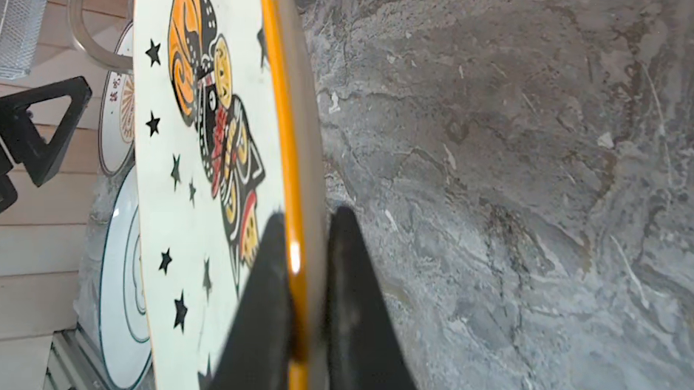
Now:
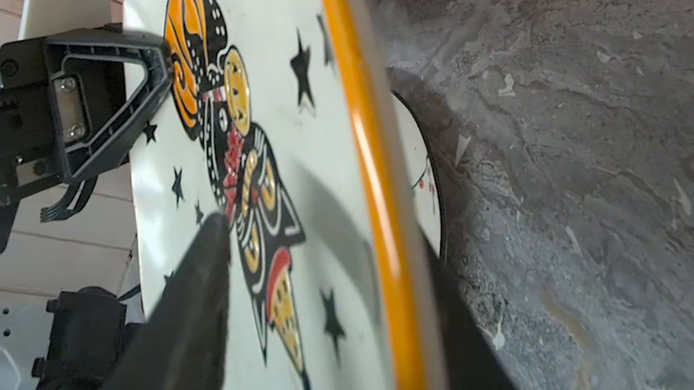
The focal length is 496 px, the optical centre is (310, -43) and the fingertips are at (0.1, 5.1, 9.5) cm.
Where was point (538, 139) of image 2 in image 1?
[359, 142]
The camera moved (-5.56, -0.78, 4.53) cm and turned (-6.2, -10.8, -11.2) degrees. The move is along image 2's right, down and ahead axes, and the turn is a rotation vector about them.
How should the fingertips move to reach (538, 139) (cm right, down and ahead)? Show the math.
In image 1: (359, 142)
Lens distortion: small
With the camera's turn undone = (359, 142) rotated by (6.2, 10.8, 11.2) degrees = (420, 103)
Disparity in x = 420 - 538 = -118 px
Pixels from centre = 420 - 310 = 110 px
Depth = (focal length * move right - pixels from centre * move ahead) / disparity = (496 * (-5.56) - 110 * 4.53) / (-118) = (-2757.76 - 498.3) / (-118) = -3256.06 / (-118) = 27.6 cm
Right of the camera: about 12.7 cm
Down from the camera: about 9.5 cm
From the fingertips = (right, down, depth) - fingertips = (12.7, 9.5, 27.6) - (0.1, 5.1, 9.5) = (12.6, 4.4, 18.1) cm
Would the fingertips close on that exact spot? no
